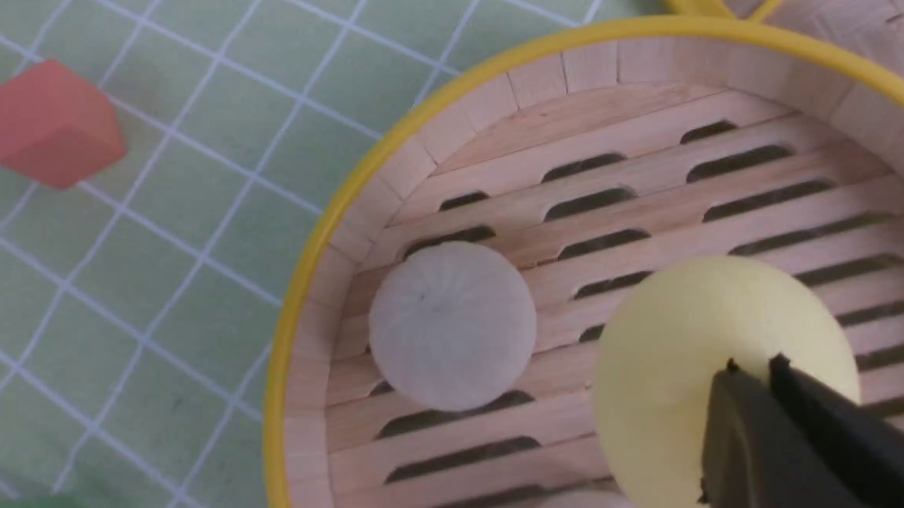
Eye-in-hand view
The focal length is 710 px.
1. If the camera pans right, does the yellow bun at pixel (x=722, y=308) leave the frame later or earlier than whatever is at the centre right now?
later
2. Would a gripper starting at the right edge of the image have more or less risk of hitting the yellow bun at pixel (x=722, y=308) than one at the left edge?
more
